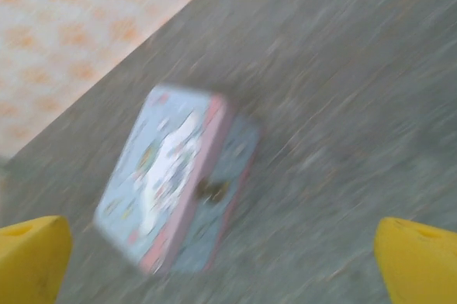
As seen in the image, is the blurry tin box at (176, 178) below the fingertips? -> No.
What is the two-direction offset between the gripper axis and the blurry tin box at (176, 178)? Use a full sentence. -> It's 44 millimetres left and 107 millimetres down in the gripper's frame.
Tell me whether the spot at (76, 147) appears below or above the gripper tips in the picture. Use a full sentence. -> In the picture, the spot at (76, 147) is above the gripper tips.
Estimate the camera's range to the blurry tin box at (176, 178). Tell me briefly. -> The depth is 289 millimetres.
